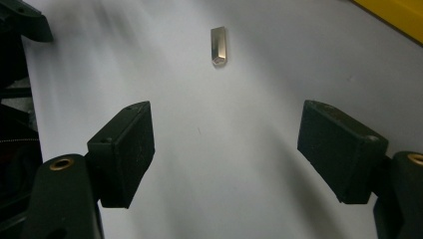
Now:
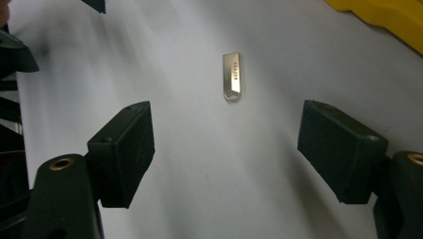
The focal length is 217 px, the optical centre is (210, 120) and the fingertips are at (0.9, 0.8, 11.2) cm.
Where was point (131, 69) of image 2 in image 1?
[132, 50]
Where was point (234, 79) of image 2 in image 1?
[221, 48]
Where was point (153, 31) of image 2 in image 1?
[150, 15]
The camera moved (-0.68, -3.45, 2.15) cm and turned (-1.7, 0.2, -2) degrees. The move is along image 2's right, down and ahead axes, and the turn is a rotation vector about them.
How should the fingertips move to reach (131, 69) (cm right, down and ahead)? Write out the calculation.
In image 1: (132, 50)
Lens distortion: small
Without the rotation = (132, 50) rotated by (1.7, -0.2, 2) degrees = (133, 40)
Shift in y = 40 - 69 = -29 px
Pixels from centre = 40 - 120 = -80 px
Depth = (focal length * move down - pixels from centre * move ahead) / shift = (217 * (-3.45) - (-80) * 2.15) / (-29) = (-748.65 - (-172)) / (-29) = -576.65 / (-29) = 19.9 cm
Right of the camera = (x - centre x) * depth / focal length = (131 - 210) * 19.9 / 217 = -7.2 cm
Down from the camera = (y - centre y) * depth / focal length = (69 - 120) * 19.9 / 217 = -4.7 cm
Offset = (right, down, depth) - fingertips = (-7.2, -4.7, 19.9) - (0.9, 0.8, 11.2) = (-8.1, -5.5, 8.7) cm
Between the fingers? no
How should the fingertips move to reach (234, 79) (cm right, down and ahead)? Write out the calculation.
In image 1: (221, 48)
Lens distortion: small
Without the rotation = (221, 48) rotated by (1.7, -0.2, 2) degrees = (223, 41)
Shift in y = 41 - 79 = -38 px
Pixels from centre = 41 - 120 = -79 px
Depth = (focal length * move down - pixels from centre * move ahead) / shift = (217 * (-3.45) - (-79) * 2.15) / (-38) = (-748.65 - (-169.85)) / (-38) = -578.8 / (-38) = 15.2 cm
Right of the camera = (x - centre x) * depth / focal length = (234 - 210) * 15.2 / 217 = 1.7 cm
Down from the camera = (y - centre y) * depth / focal length = (79 - 120) * 15.2 / 217 = -2.9 cm
Offset = (right, down, depth) - fingertips = (1.7, -2.9, 15.2) - (0.9, 0.8, 11.2) = (0.8, -3.7, 4.0) cm
Between the fingers? no
